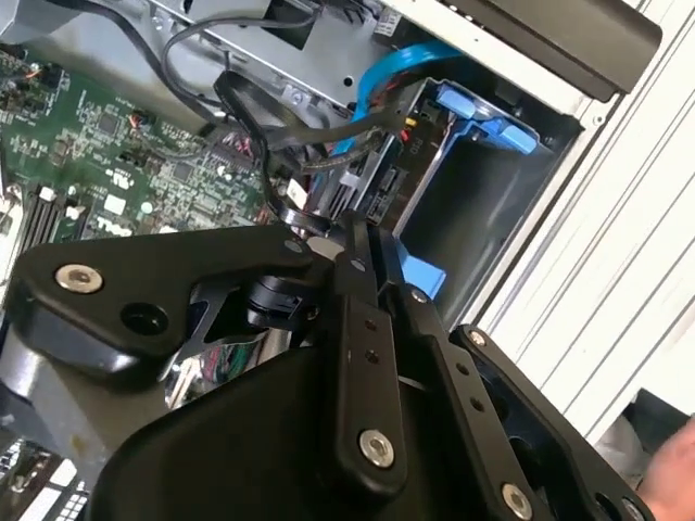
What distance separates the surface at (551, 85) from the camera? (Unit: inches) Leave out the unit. 7
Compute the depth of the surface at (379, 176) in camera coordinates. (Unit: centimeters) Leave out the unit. 20
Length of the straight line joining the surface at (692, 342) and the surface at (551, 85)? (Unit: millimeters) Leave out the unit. 511
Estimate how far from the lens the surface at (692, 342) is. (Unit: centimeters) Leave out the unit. 52
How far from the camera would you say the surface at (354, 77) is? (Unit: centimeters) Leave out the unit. 23
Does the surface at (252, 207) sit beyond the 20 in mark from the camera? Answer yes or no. No
